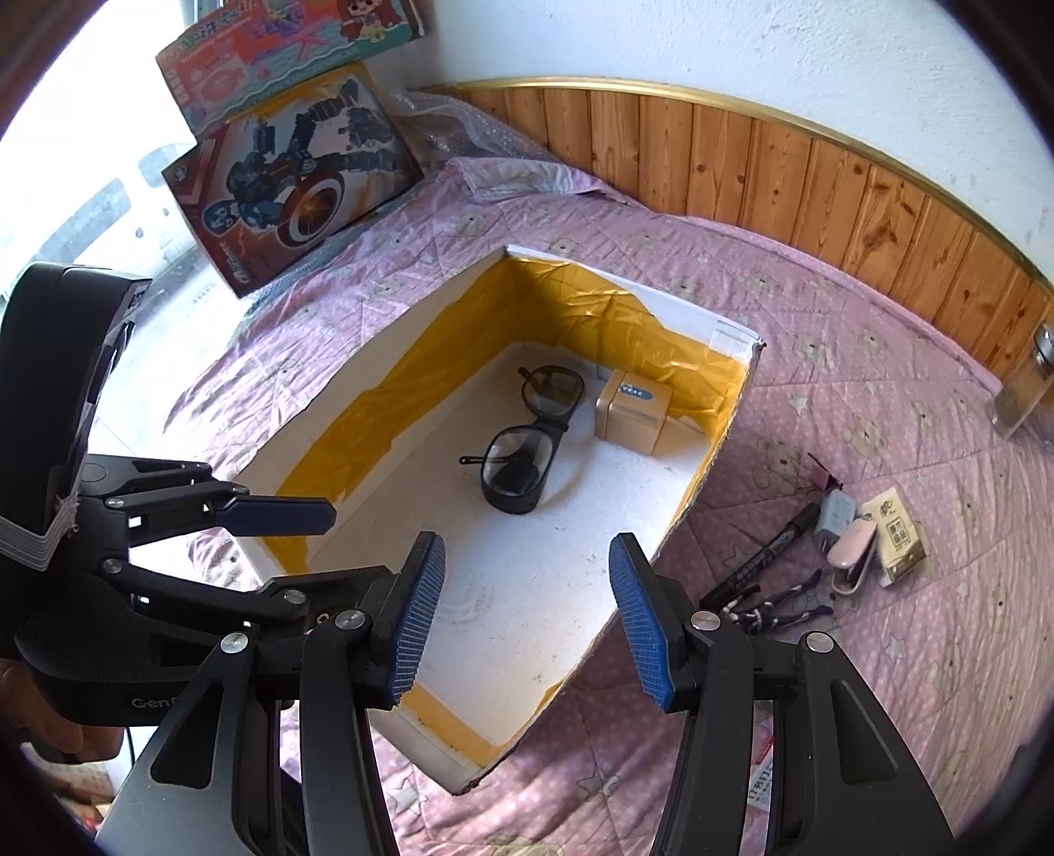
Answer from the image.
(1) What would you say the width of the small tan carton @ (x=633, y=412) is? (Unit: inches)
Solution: ~2.1 in
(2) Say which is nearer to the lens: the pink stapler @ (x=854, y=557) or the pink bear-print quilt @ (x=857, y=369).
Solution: the pink stapler
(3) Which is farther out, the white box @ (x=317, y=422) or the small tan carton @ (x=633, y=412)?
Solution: the small tan carton
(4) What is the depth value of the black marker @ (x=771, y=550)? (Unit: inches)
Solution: ~10.0 in
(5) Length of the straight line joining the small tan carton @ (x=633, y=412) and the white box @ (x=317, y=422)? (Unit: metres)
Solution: ~0.229 m
